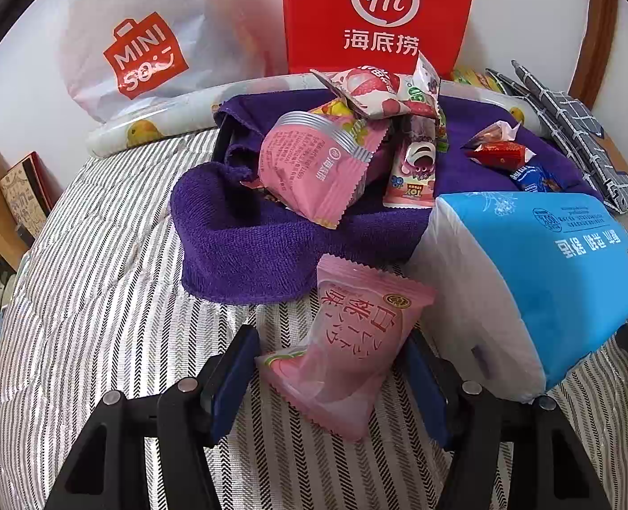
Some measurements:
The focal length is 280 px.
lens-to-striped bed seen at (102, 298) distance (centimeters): 13.6
